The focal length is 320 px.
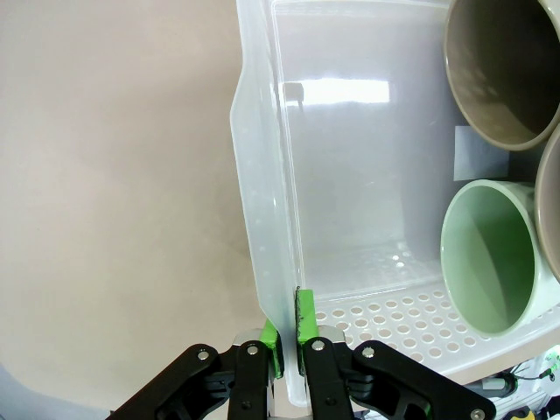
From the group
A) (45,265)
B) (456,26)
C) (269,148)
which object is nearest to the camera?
(269,148)

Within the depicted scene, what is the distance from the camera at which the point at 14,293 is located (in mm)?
228

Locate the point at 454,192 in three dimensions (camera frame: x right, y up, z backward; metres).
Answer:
(0.126, 0.016, -0.204)

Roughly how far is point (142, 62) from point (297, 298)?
162 millimetres

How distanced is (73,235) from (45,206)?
33 mm

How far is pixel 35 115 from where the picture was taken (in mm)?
174

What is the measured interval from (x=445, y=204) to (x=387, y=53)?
112mm

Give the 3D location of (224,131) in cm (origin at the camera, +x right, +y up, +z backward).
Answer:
(-3.3, 4.9, -18.1)

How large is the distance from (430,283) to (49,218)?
0.297m

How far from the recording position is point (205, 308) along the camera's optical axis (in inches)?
8.76

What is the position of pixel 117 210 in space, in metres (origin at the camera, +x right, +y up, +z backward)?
(-0.111, 0.003, -0.198)

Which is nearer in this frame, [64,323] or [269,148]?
[269,148]

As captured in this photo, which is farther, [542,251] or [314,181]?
[314,181]

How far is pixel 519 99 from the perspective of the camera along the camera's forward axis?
16.6 centimetres

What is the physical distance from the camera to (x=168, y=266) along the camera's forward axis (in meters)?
0.212

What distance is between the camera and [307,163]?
0.193 m

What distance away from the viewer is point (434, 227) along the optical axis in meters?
0.211

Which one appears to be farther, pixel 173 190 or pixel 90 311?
pixel 90 311

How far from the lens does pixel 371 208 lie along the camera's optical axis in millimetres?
205

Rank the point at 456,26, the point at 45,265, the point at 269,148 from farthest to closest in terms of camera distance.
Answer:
the point at 45,265
the point at 456,26
the point at 269,148

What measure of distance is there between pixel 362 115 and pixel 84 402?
413 millimetres

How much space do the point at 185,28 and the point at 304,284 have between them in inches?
7.33

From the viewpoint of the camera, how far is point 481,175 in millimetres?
199
